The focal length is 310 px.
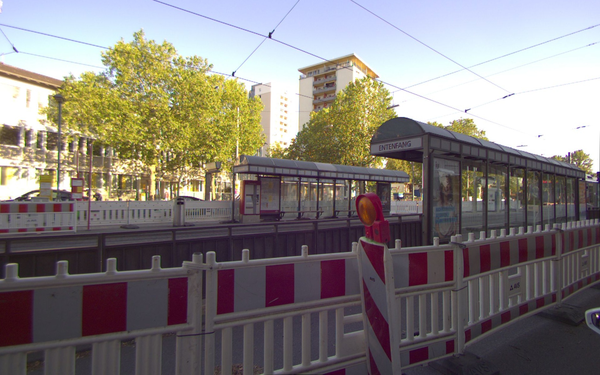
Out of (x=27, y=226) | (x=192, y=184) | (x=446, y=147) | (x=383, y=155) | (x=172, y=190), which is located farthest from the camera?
(x=192, y=184)

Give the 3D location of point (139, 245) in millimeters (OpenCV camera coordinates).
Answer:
(-4565, 1500, 8642)

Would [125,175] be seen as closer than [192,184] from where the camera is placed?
Yes

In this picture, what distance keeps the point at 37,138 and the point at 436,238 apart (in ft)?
137

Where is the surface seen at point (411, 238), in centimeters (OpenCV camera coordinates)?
(224, 97, 631)

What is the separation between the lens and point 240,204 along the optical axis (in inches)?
572

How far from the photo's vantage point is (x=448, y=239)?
712 cm

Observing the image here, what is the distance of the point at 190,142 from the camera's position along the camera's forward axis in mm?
33191

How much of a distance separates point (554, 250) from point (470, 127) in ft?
233

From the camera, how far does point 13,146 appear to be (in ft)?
97.2

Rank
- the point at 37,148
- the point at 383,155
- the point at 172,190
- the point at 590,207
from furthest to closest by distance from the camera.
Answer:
the point at 172,190
the point at 37,148
the point at 590,207
the point at 383,155

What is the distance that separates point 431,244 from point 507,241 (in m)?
3.60

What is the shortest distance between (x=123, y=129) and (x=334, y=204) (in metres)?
20.4

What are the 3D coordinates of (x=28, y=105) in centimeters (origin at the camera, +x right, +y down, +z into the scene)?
(-2843, -841, 3197)

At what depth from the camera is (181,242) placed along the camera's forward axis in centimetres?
910

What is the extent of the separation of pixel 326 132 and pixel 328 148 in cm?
587

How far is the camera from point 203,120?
3706 cm

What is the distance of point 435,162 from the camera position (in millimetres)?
6773

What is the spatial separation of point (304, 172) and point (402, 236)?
950 centimetres

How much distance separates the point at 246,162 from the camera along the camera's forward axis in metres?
13.5

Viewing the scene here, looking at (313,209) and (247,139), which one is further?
(247,139)

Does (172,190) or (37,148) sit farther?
(172,190)

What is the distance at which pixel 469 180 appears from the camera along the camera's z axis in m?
7.73
